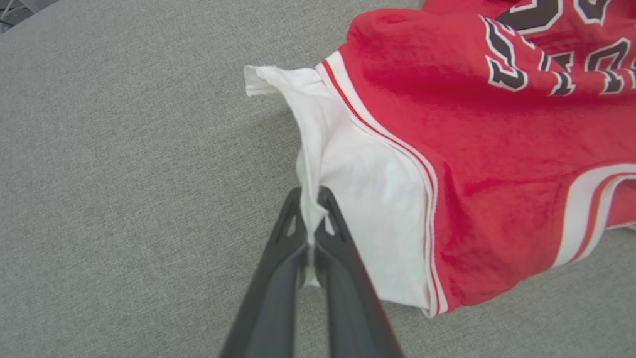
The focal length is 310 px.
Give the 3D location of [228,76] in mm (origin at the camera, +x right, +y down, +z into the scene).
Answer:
(-68, -79, 230)

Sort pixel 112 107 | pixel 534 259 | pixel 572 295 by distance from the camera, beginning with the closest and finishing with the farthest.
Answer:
pixel 534 259, pixel 572 295, pixel 112 107

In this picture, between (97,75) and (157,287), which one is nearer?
(157,287)

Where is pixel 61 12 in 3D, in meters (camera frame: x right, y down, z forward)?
(-0.251, -0.164, 0.275)

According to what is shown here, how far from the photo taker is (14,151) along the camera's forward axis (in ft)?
0.75

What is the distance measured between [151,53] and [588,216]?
1.024ft

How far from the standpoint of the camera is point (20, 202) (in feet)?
0.71

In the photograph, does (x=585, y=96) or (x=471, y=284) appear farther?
(x=585, y=96)

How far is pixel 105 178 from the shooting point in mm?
214

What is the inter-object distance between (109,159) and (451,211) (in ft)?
0.78

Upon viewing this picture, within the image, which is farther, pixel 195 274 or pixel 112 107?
pixel 112 107

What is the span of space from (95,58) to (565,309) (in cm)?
39.0

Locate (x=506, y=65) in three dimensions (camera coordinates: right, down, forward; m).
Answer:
(0.112, -0.068, 0.186)

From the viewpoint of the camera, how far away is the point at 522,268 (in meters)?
0.17

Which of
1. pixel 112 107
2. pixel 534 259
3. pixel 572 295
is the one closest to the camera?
pixel 534 259

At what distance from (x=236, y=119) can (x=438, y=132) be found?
13.8cm

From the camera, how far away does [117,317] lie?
0.19m

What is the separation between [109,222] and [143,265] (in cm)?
4.1

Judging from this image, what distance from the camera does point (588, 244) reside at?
0.16 metres

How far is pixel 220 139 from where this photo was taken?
216mm

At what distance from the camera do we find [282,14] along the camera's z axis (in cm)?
24.5

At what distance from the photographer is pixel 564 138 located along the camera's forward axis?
0.664 ft

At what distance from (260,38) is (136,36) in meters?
0.11
